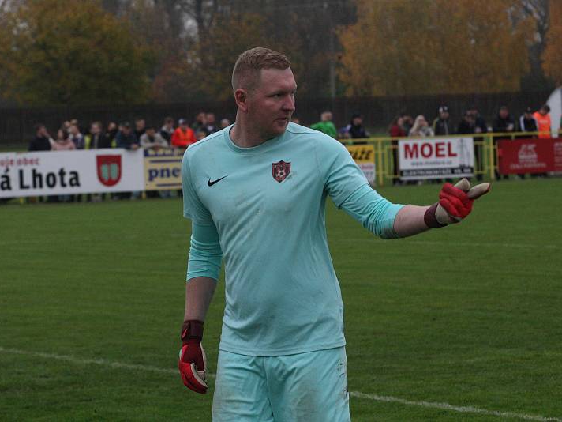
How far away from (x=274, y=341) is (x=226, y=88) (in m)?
59.9

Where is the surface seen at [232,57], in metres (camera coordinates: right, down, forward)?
(-2.58, -8.17, 63.86)

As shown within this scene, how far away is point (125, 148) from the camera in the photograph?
96.5 feet

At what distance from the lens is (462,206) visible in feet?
12.9

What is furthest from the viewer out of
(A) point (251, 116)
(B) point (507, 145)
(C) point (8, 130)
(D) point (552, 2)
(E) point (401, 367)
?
(D) point (552, 2)

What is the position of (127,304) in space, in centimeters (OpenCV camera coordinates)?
(-159, 97, 1241)

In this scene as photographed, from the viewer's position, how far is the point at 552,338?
9.75 metres

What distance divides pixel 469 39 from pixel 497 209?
4283 cm

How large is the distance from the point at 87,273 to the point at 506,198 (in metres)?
12.9

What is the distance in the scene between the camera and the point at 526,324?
1046 centimetres

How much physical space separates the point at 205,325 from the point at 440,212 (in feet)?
23.7

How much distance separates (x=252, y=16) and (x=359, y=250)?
48892mm

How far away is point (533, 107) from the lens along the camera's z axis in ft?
182

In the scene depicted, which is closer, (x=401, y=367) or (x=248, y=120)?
(x=248, y=120)

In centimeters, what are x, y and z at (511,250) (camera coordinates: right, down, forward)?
(310, 53, 1621)

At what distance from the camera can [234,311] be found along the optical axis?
15.3 ft

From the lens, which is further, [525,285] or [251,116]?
[525,285]

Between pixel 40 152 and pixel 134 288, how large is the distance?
1537 centimetres

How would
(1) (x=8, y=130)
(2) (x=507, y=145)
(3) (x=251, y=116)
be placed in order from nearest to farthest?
(3) (x=251, y=116) → (2) (x=507, y=145) → (1) (x=8, y=130)

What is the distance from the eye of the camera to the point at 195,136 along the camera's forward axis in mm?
31266

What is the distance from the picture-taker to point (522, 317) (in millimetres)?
10821

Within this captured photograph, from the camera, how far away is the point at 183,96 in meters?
75.4

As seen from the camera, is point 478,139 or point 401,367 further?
point 478,139
